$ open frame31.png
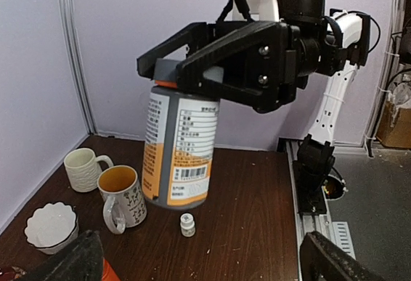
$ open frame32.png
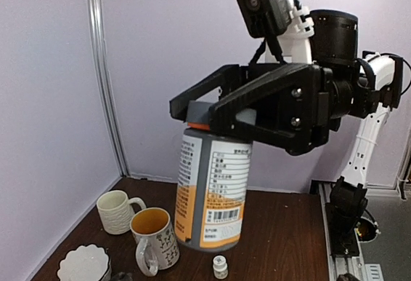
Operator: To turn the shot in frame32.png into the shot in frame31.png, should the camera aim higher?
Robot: no
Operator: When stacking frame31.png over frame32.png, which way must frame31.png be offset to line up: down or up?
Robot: down
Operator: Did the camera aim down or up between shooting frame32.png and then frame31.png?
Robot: down
